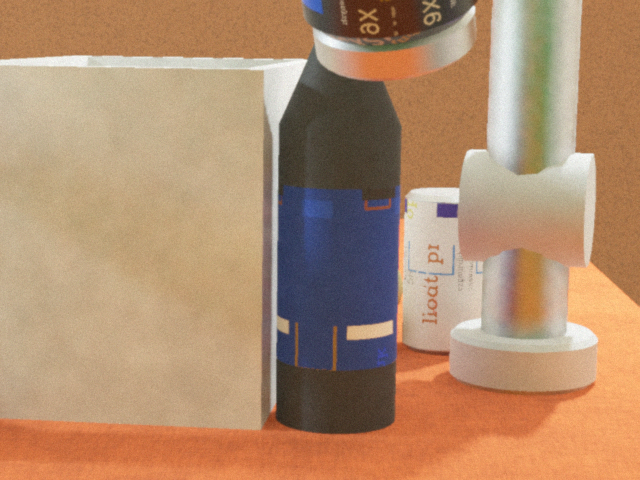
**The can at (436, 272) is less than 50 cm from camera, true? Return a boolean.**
false

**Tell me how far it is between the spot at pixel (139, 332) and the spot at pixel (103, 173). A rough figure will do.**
roughly 10 cm

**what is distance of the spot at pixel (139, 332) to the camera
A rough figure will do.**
I'd say 87 cm.

